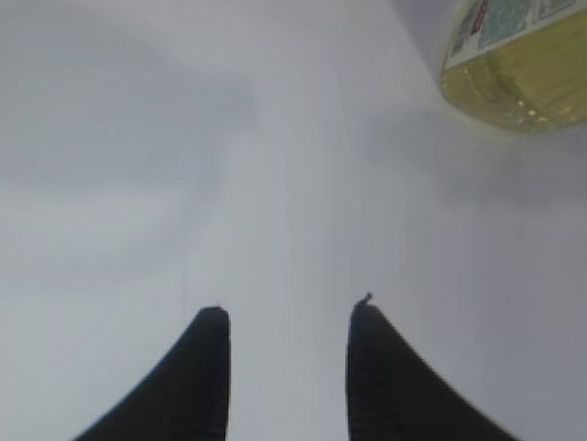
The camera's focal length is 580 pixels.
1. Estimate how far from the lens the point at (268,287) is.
Maybe 0.279 m.
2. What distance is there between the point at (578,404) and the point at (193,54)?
Roughly 0.251 m.
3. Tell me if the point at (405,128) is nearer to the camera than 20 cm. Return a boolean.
False
